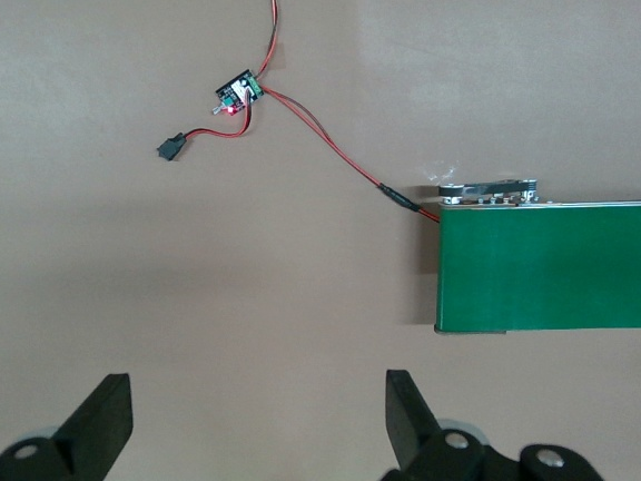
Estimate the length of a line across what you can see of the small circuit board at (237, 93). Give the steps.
Physical span ≈ 6.4 cm
Endpoints: (213, 110), (256, 81)
Span in pixels = √((256 - 213)² + (110 - 81)²) = 52 px
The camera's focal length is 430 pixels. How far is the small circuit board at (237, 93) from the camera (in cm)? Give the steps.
Depth = focal length × physical span / span in pixels = 430 × 6.4 / 52 = 52.9 cm
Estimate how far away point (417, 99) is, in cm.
52.5
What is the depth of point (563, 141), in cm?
53.1
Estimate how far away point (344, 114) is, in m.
0.532
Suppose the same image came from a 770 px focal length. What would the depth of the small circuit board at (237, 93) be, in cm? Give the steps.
Depth = focal length × physical span / span in pixels = 770 × 6.4 / 52 = 94.8 cm
